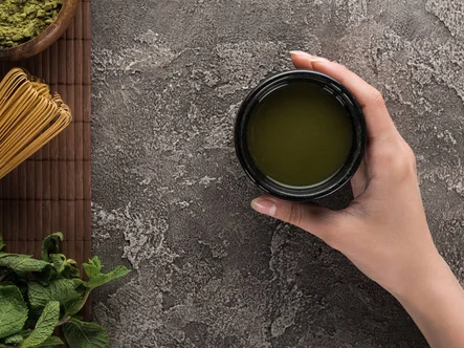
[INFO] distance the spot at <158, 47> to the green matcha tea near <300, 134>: 116 mm
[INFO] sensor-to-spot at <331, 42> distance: 645 mm
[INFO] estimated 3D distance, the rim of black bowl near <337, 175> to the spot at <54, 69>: 189 mm
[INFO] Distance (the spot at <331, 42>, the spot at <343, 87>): 73 mm
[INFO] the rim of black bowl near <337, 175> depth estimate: 584 mm
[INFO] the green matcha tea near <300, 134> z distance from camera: 586 mm
